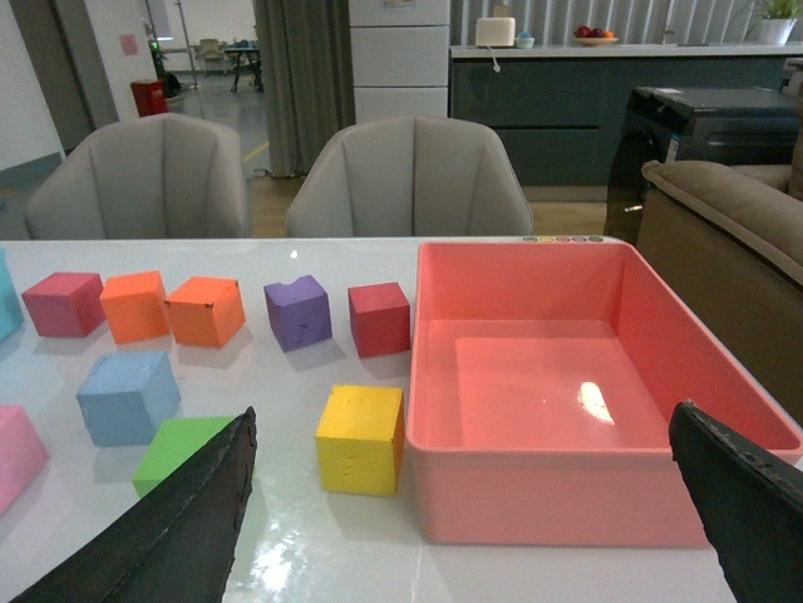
Measured left/right from the fingertips, the yellow cube located at (361, 439) sits 0.039 meters to the left.
The along-axis distance from the fingertips to the yellow cube located at (361, 439) works out to 0.196 meters.
In the camera picture, the jaws need to travel toward the yellow cube located at (361, 439) by going down.
